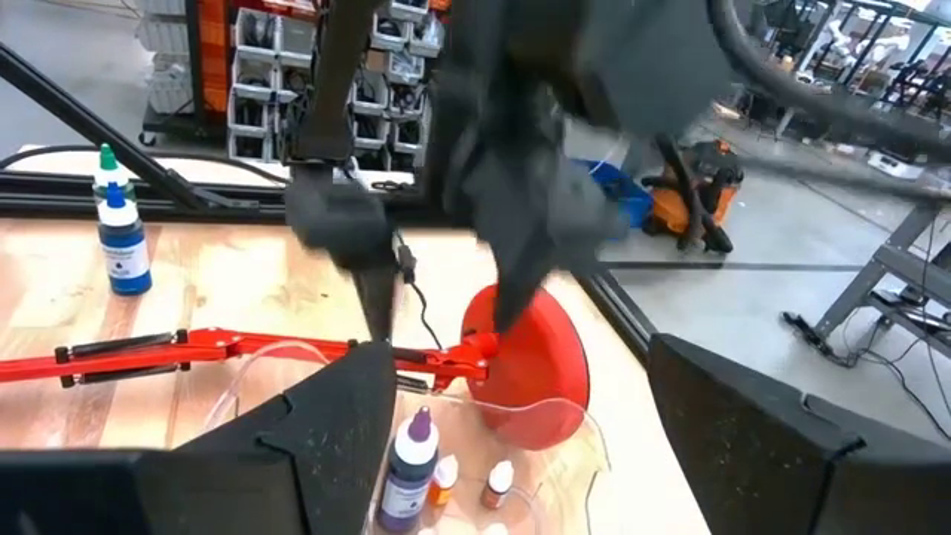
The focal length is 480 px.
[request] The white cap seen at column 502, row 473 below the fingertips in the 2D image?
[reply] yes
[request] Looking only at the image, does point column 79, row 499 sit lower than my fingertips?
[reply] yes
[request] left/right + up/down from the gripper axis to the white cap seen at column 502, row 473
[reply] right: 1.0 cm, then down: 23.1 cm
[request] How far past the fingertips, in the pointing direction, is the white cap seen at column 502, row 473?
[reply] 20.5 cm
